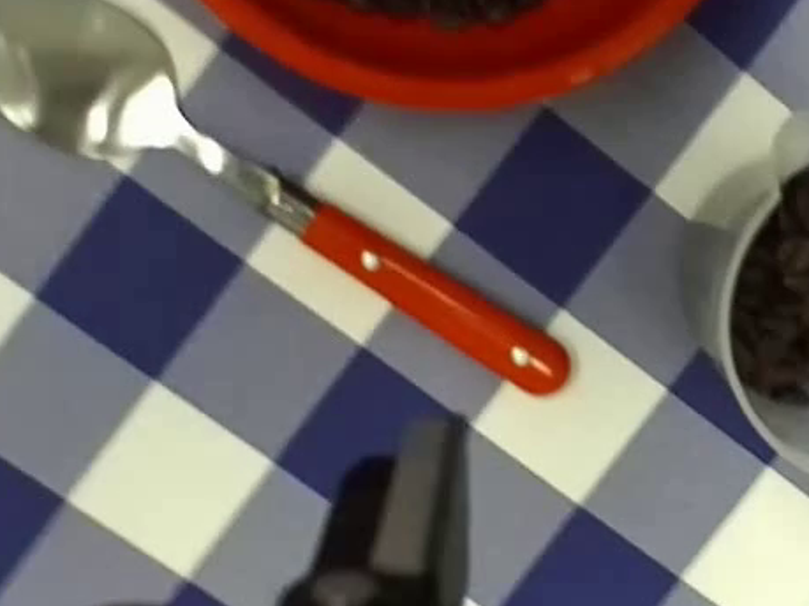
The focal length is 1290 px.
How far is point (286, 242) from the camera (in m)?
0.370
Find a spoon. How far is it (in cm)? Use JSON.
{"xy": [57, 53], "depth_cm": 34.8}
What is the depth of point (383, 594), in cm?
11.7
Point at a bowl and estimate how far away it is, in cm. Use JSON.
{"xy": [402, 62], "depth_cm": 32.4}
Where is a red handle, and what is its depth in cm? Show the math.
Location: (480, 330)
Opposite edges: (310, 224), (565, 381)
Span in the image = √((565 − 310)² + (381 − 224)²) = 299 px
Real span ≈ 8.5 cm
Depth = focal length × real span / span in the image = 1290 × 8.5 / 299 = 36.7 cm
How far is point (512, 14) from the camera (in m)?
0.351
